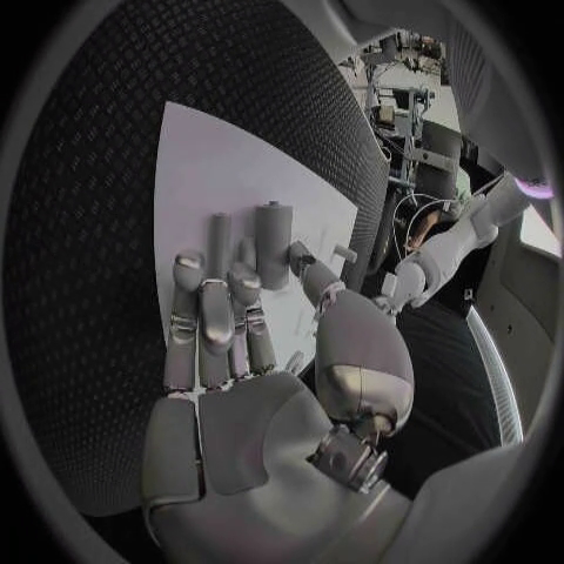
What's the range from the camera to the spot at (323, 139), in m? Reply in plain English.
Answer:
The camera sees the spot at (323, 139) at a depth of 0.179 m.
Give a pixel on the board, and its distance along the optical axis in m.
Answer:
(194, 165), 0.091 m
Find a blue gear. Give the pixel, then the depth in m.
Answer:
This image doesn't seem to have a blue gear in it.
